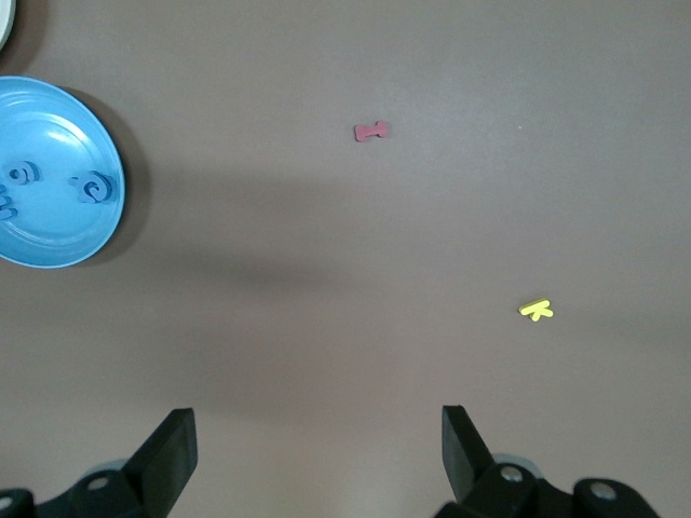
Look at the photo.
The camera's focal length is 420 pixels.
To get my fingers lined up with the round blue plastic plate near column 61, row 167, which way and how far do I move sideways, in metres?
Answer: left by 0.297 metres
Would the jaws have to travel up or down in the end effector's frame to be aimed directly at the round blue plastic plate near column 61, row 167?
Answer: up
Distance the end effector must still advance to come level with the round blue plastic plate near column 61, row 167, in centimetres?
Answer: ~30.4 centimetres
